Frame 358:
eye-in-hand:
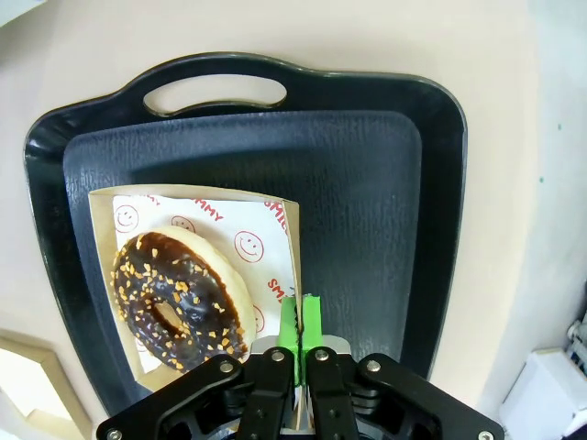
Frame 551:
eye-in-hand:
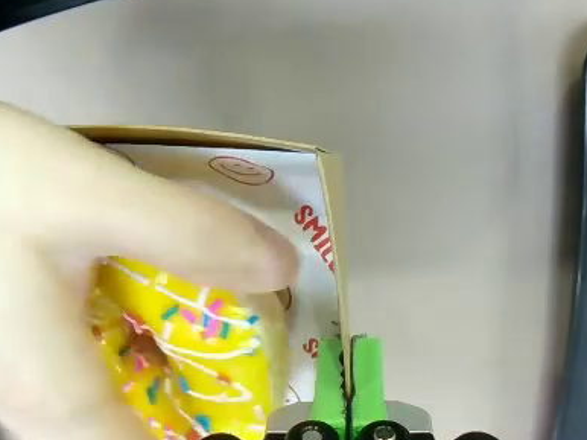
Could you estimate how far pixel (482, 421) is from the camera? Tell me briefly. The picture puts pixel (482, 421) at a depth of 37.2 centimeters.
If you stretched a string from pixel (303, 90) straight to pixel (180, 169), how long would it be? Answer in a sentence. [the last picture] The direct distance between pixel (303, 90) and pixel (180, 169) works out to 18.2 centimeters.
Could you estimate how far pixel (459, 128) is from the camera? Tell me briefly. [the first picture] Looking through the camera, pixel (459, 128) is about 16.4 centimeters away.
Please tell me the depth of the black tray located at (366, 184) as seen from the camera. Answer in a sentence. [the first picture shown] The black tray located at (366, 184) sits 20.2 centimeters from the camera.
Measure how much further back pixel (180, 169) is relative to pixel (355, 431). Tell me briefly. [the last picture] Depth-wise, pixel (180, 169) exceeds pixel (355, 431) by 3.9 centimeters.
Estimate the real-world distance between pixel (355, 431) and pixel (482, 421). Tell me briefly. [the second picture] Going straight from pixel (355, 431) to pixel (482, 421) covers 30.7 centimeters.
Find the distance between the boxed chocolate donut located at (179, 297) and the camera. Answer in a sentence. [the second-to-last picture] Seen from the camera, the boxed chocolate donut located at (179, 297) lies at a depth of 15.0 centimeters.
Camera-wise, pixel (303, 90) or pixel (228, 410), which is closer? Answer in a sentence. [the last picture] Looking at pixel (303, 90) and pixel (228, 410), what sits nearer the lens is pixel (228, 410).
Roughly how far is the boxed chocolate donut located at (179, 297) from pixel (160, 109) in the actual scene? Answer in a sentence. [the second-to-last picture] As the crow flies, the boxed chocolate donut located at (179, 297) to pixel (160, 109) is 11.5 centimeters.
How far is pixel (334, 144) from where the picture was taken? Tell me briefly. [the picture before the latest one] The range from the camera to pixel (334, 144) is 19.4 centimeters.
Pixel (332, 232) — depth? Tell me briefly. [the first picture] Pixel (332, 232) has a depth from the camera of 21.3 centimeters.
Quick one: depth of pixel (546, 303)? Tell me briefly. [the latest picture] The camera sees pixel (546, 303) at a depth of 33.7 centimeters.
